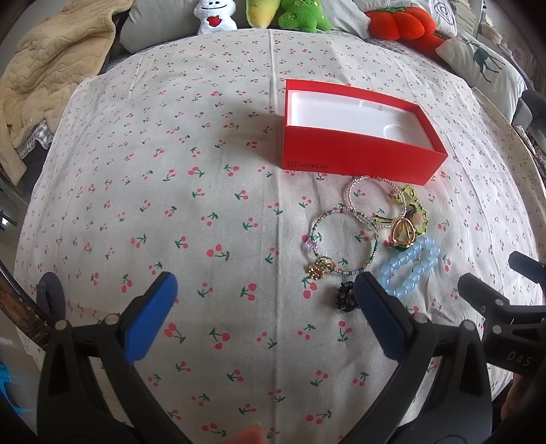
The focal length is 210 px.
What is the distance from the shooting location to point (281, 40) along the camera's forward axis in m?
0.325

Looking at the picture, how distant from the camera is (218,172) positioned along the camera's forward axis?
0.199m

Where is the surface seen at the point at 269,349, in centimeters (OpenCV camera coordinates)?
(0.4, 9.3, 12.5)

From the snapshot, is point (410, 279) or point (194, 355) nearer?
point (194, 355)

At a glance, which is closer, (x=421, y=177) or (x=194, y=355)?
(x=194, y=355)

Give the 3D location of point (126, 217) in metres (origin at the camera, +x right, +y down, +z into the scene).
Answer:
(-0.140, 0.002, 0.180)

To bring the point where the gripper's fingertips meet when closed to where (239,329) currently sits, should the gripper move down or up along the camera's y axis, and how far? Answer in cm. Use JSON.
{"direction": "down", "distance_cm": 4.7}

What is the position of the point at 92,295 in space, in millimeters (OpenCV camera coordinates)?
(-167, 78, 143)

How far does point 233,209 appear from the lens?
0.181 metres

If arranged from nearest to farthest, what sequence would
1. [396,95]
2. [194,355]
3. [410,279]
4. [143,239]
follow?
[194,355], [410,279], [143,239], [396,95]

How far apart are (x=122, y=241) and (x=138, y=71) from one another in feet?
1.321

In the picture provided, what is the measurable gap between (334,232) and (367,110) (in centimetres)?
15.4

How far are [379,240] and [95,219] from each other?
0.969 ft

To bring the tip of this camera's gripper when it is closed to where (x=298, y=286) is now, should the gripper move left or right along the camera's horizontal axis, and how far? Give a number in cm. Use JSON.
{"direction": "right", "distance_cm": 2.6}

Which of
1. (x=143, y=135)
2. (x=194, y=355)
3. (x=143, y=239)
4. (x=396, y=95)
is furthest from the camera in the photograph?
(x=396, y=95)

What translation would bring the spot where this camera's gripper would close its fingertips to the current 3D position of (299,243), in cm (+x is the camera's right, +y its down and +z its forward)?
(2.9, -1.2, 3.8)

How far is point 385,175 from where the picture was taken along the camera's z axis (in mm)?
195

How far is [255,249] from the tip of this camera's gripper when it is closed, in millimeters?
36

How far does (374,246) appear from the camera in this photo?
16.6cm

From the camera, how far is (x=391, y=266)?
0.154 m

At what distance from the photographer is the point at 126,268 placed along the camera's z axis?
15.7cm

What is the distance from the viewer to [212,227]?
0.174 m

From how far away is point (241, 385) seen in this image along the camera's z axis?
110 mm

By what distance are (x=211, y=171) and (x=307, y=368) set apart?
7.52 inches

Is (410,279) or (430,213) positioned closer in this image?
(410,279)

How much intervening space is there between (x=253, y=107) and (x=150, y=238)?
20.1cm

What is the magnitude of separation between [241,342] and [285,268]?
0.065m
